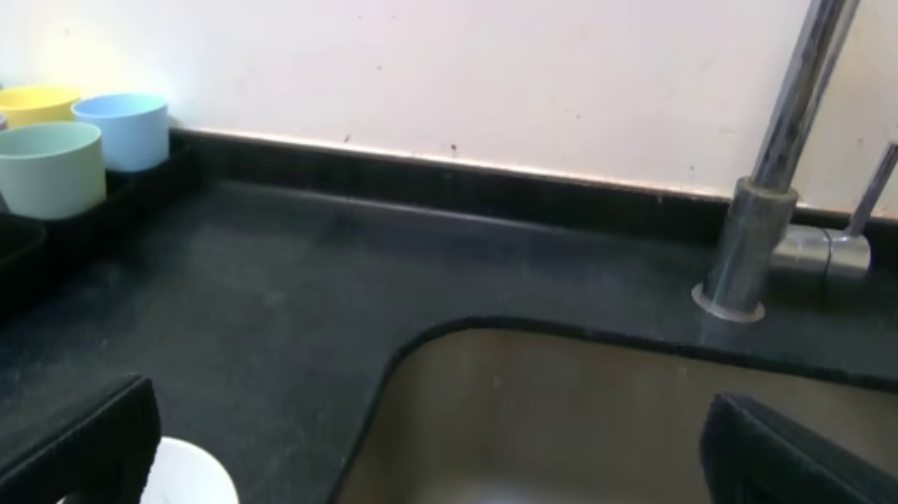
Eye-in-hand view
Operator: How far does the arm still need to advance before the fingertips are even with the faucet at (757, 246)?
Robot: Roughly 23.5 centimetres ahead of the tips.
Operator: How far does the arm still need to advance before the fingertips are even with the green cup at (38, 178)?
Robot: Roughly 27.1 centimetres ahead of the tips.
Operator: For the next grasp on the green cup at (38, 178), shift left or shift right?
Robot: Easy: left.
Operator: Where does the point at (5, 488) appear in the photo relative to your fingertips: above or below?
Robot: In the photo, the point at (5, 488) is below the fingertips.
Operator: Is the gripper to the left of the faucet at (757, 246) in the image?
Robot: Yes
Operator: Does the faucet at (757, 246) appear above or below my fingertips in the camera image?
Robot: The faucet at (757, 246) appears above the fingertips in the camera image.
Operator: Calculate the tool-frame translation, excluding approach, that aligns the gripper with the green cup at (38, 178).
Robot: Shift 27.6 centimetres left and 8.2 centimetres down.
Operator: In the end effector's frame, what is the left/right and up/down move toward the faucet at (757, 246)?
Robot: It's 19.9 centimetres right and 10.9 centimetres down in the gripper's frame.
